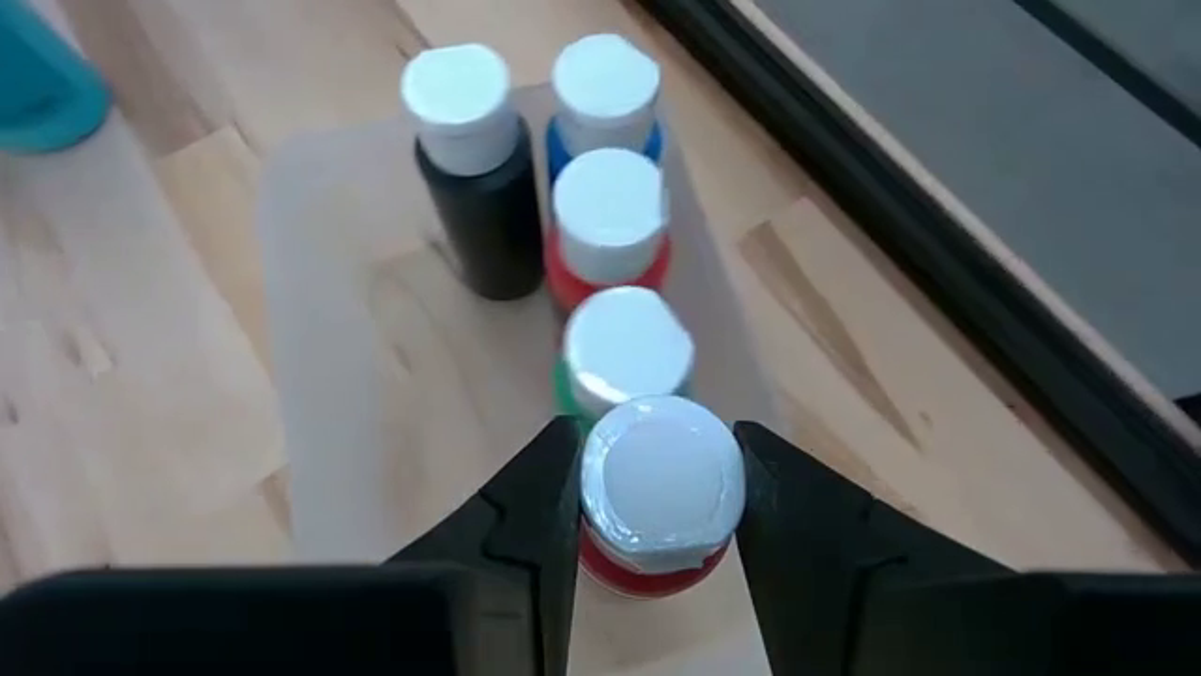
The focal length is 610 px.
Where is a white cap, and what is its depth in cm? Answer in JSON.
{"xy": [657, 476], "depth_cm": 9.2}
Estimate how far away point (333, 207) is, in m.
0.25
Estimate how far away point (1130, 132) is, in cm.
141.3
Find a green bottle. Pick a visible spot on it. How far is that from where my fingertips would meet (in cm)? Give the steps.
Where the fingertips would meet: pixel (659, 444), depth ~ 10.9 cm
Green bottle: pixel (623, 357), depth ~ 11.2 cm
Forward = object depth - fingertip depth = 11.2 - 10.9 = 0.3 cm
Right of the fingertips ~ -0.6 cm
Down from the fingertips ~ -1.5 cm
Total distance = sqrt(forward**2 + right**2 + down**2) = sqrt(0.3**2 + (-0.6)**2 + (-1.5)**2) = 1.6 cm
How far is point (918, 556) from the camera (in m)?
0.06
